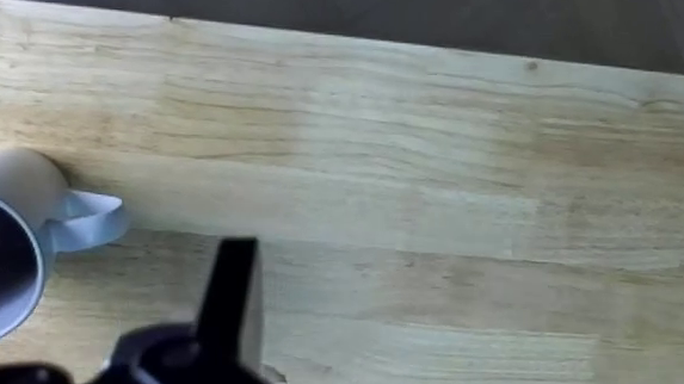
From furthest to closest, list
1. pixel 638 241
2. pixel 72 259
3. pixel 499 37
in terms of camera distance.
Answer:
pixel 499 37, pixel 638 241, pixel 72 259

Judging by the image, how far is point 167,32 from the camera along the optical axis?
0.537m

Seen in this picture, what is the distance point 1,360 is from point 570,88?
16.33 inches

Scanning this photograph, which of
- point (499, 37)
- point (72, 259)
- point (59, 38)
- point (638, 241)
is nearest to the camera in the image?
point (59, 38)

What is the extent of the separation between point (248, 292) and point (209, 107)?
0.424 m

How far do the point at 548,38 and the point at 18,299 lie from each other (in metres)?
1.008

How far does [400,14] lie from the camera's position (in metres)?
1.268

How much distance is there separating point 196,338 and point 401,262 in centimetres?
47.3

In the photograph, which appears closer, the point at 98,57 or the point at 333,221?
the point at 98,57

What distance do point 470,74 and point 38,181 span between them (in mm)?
273

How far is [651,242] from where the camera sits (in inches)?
23.90

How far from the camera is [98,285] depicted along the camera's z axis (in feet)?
1.880

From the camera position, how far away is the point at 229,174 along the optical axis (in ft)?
1.849

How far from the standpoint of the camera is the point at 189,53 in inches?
21.31

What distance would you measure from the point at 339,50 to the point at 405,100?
54 mm

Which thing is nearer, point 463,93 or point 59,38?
point 59,38

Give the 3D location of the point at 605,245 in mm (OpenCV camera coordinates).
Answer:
(181, 36, 604)

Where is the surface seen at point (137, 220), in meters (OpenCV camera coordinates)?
(-0.132, 0.018, 0.565)

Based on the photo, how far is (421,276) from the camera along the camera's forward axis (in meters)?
0.596

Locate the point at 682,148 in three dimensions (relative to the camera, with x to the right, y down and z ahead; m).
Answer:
(0.229, -0.030, 0.592)

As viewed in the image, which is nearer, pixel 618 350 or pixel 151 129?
pixel 151 129

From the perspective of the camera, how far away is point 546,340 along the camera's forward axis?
24.35 inches

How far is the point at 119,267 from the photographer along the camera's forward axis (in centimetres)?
57.1
